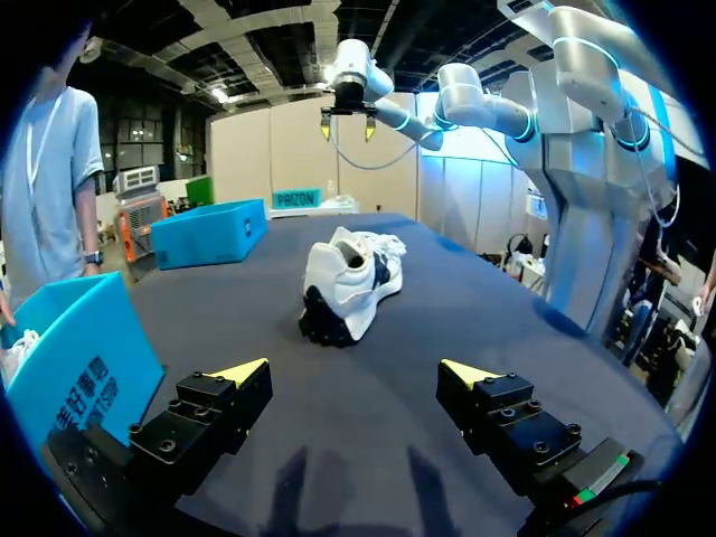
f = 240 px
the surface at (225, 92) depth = 14 feet
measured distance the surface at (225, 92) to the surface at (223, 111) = 2 feet
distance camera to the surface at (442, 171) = 7 feet
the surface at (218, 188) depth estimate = 8 feet
